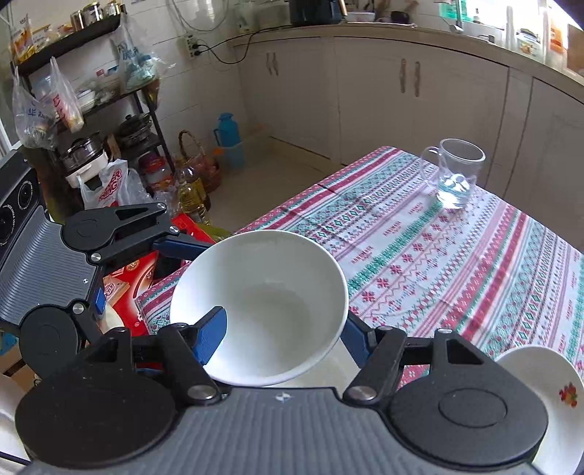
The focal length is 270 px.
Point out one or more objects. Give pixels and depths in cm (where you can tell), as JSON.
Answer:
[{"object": "tablecloth", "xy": [456, 263], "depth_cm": 32.3}, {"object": "plate", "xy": [548, 402]}]

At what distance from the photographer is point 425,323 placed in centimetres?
27.5

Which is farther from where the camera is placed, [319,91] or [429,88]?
[319,91]

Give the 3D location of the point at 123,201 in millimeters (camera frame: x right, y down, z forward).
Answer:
(-742, -238, 1094)

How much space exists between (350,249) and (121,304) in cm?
50.5

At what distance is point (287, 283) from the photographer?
0.18 m

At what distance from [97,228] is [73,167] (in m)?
1.25

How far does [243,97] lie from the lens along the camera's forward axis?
5.482 ft

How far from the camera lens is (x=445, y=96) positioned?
735 mm

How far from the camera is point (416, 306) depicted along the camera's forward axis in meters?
0.29

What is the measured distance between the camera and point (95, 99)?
89.8cm

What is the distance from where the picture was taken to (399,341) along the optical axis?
8.5 centimetres

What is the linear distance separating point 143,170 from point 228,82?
2.682 ft

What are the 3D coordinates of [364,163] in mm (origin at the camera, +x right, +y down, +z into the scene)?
(167, -184, 527)

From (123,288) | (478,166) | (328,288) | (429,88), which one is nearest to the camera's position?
(328,288)

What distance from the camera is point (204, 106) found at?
155.2cm

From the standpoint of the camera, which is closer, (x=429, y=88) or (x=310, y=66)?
(x=429, y=88)

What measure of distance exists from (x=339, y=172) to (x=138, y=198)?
1.00 m
